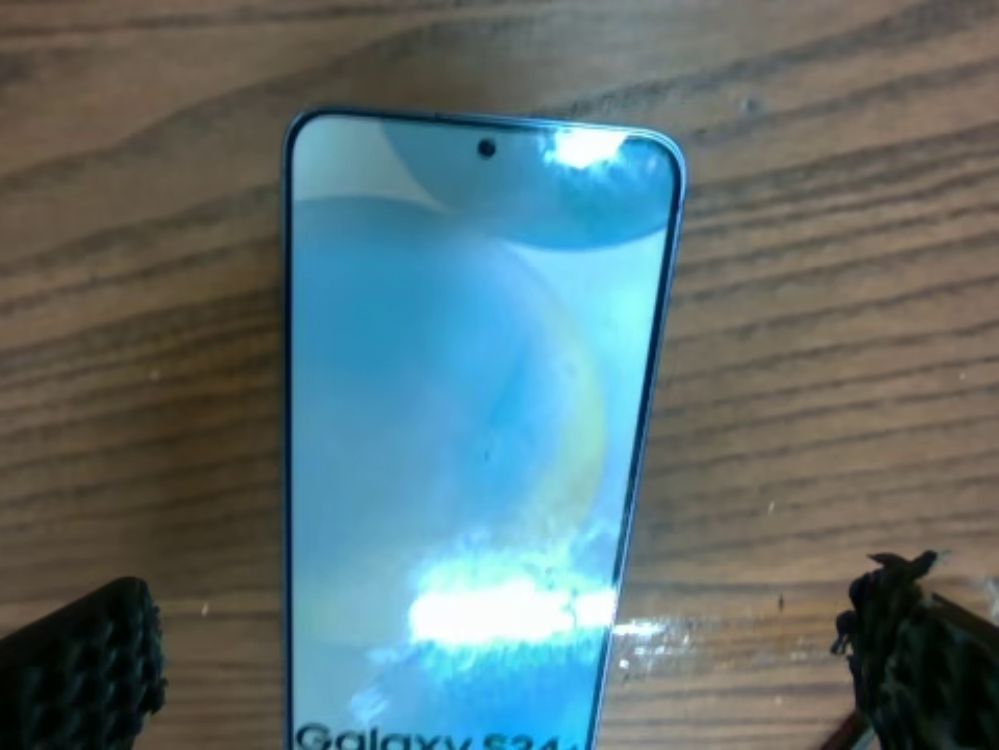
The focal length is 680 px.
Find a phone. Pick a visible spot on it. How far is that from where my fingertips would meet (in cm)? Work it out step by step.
Where the fingertips would meet: pixel (480, 615), depth ≈ 9.5 cm
Phone: pixel (481, 228), depth ≈ 12.9 cm
Forward = object depth − fingertip depth = 12.9 − 9.5 = 3.4 cm
Right of the fingertips ≈ 0.0 cm
Down from the fingertips ≈ -6.2 cm
Total distance = √(forward² + right² + down²) = √(3.4² + 0.0² + (-6.2)²) = 7.1 cm
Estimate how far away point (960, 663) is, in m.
0.074
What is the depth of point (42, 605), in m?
0.161
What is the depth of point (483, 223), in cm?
12.9
